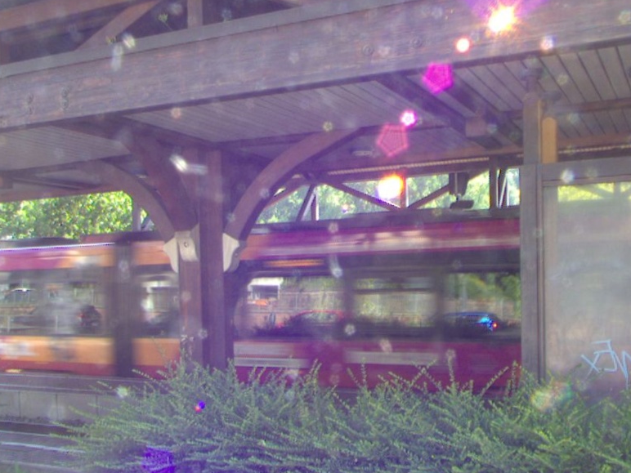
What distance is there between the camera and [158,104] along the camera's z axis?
5108 mm

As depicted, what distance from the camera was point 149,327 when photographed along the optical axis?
17.4 m

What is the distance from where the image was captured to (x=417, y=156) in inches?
309

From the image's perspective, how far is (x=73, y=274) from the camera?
719 inches

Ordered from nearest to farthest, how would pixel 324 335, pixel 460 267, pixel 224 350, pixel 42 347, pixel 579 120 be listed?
pixel 579 120 → pixel 224 350 → pixel 460 267 → pixel 324 335 → pixel 42 347

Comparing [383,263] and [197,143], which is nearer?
[197,143]

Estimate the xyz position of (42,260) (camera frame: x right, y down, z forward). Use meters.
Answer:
(-6.53, 0.55, 18.82)

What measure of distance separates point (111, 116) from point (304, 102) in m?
1.30

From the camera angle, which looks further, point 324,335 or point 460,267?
point 324,335

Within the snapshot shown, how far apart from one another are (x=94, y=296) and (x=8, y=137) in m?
12.0

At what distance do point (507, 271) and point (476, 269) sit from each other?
57cm

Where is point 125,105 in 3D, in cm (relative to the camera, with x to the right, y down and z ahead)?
(-124, -81, 521)

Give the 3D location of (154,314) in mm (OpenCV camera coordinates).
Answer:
(-3525, 1619, 17191)

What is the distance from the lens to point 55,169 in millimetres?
8332

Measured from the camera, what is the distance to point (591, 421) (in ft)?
12.6

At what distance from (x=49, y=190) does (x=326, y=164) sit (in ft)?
12.4

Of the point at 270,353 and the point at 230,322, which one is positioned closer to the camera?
the point at 230,322

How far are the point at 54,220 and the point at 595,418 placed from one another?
30659 mm

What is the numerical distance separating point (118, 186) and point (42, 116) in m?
2.12

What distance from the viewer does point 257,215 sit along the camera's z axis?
23.3 ft

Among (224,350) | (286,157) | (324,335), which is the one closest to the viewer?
(224,350)

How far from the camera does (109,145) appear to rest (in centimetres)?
699

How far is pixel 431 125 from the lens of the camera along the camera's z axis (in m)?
6.71
